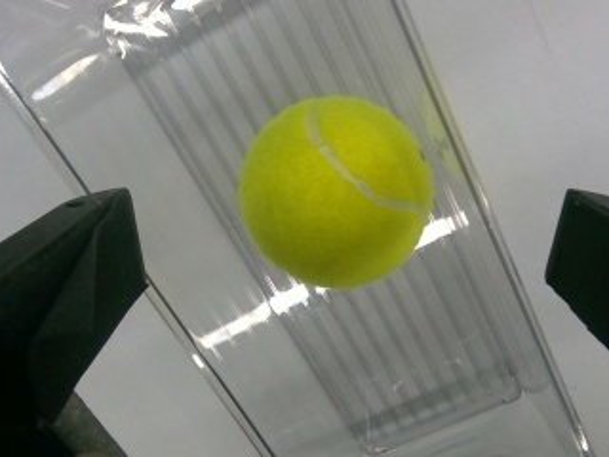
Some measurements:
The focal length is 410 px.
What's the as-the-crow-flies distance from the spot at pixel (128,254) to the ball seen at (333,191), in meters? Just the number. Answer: 0.057
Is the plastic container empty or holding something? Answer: The plastic container is holding a tennis ball.
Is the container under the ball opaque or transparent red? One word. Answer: Clear
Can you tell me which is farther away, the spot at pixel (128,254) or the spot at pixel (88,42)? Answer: spot at pixel (88,42)
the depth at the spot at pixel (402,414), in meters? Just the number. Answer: 0.218
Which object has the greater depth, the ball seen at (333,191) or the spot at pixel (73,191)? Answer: spot at pixel (73,191)
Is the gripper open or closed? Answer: The gripper is open.
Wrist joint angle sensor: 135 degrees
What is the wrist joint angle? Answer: The wrist joint angle is 135 degrees.
